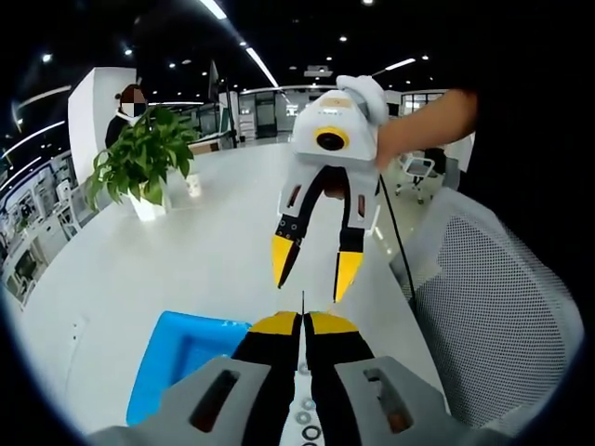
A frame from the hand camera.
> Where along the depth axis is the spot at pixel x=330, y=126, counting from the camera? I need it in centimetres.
about 13.3 centimetres
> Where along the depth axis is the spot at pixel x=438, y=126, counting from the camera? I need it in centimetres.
about 21.3 centimetres
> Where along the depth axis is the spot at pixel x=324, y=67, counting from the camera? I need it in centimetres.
about 406.9 centimetres
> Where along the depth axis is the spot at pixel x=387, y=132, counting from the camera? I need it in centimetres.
about 22.3 centimetres
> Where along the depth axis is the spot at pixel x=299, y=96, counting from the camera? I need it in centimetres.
about 504.7 centimetres
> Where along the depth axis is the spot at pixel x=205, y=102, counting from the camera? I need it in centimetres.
about 442.9 centimetres
